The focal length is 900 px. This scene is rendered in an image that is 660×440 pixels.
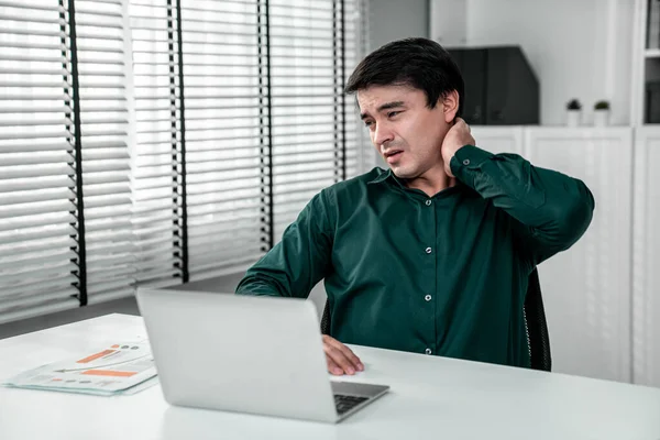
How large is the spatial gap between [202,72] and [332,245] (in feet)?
4.84

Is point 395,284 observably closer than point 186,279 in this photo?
Yes

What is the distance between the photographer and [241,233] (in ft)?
12.7

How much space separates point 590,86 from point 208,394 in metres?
3.21

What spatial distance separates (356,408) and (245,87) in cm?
244

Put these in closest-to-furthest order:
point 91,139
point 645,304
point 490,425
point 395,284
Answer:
point 490,425 → point 395,284 → point 91,139 → point 645,304

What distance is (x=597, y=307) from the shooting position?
395cm

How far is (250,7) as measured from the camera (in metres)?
3.87

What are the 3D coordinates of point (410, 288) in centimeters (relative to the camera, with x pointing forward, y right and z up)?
(225, 20, -17)

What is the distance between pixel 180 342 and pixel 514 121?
300 cm

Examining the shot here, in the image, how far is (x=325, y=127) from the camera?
14.3ft

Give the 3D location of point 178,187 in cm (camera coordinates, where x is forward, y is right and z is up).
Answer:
(351, -59, 13)

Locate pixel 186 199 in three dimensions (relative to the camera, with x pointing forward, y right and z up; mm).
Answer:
(3545, -565, 80)

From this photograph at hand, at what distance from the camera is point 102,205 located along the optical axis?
10.3 ft

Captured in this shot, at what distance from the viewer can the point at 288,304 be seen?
145 centimetres

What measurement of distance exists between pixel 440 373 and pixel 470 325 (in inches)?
17.7

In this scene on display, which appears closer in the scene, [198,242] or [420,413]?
[420,413]

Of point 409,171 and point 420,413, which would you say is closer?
point 420,413

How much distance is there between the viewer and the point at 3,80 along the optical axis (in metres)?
2.83

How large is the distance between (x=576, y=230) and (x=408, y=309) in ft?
1.48

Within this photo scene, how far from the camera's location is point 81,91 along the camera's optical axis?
10.2 feet

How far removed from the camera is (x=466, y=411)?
1558 millimetres

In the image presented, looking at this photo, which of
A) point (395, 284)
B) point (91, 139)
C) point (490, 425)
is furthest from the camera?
point (91, 139)
